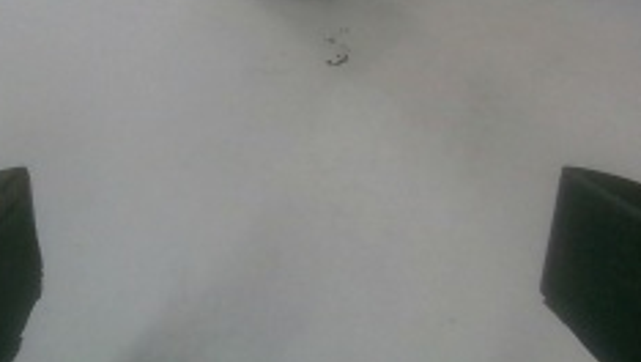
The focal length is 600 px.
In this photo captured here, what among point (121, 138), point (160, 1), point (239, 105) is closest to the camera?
point (121, 138)

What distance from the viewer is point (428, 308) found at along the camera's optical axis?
0.179m

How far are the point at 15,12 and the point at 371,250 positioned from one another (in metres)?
0.158

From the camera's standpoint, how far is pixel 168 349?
146mm

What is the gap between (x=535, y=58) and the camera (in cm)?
29.2

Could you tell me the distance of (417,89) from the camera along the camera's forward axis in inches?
9.82

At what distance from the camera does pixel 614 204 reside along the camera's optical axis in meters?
0.087

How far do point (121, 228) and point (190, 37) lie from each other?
9.8 centimetres

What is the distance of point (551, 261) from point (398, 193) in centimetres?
10.8

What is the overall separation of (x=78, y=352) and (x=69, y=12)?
141 millimetres

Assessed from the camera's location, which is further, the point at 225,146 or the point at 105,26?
the point at 105,26

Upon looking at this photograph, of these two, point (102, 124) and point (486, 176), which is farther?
point (486, 176)

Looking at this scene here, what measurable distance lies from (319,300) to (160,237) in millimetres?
48

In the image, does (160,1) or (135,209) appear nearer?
(135,209)

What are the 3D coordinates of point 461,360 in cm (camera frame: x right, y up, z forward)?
(3.7, -4.9, 17.1)

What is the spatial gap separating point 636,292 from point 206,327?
101mm

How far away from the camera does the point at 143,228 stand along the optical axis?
166 millimetres

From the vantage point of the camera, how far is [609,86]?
0.962 feet

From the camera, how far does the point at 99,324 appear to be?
14.4 cm

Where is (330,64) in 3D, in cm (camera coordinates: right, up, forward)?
(0.3, 4.8, 24.4)

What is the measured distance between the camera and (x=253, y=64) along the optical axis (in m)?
0.230

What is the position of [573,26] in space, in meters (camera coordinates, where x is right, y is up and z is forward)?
(0.129, 0.080, 0.325)

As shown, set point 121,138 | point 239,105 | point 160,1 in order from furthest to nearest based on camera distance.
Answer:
point 160,1
point 239,105
point 121,138
